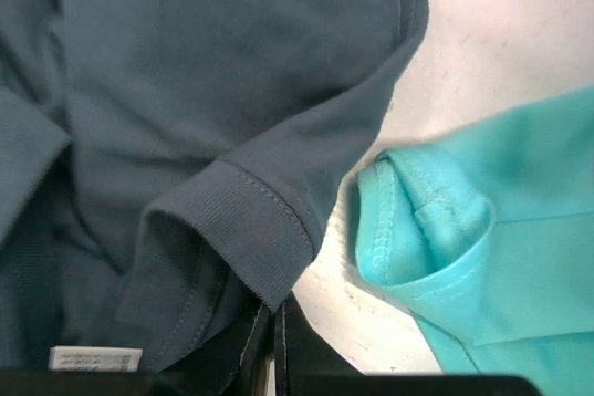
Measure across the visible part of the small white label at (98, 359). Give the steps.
Actual size ≈ 2.7 cm
Opposite edges: (50, 358), (138, 360)
Size in the image = √((138 - 50)² + (360 - 358)²) = 88 px
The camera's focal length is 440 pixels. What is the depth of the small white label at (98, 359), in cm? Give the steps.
Depth = focal length · actual size / size in the image = 440 · 2.7 / 88 = 13.5 cm
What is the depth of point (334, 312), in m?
0.18
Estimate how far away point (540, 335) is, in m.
0.17
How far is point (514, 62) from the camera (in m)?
0.19
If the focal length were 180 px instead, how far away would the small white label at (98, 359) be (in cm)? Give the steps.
Depth = focal length · actual size / size in the image = 180 · 2.7 / 88 = 5.5 cm
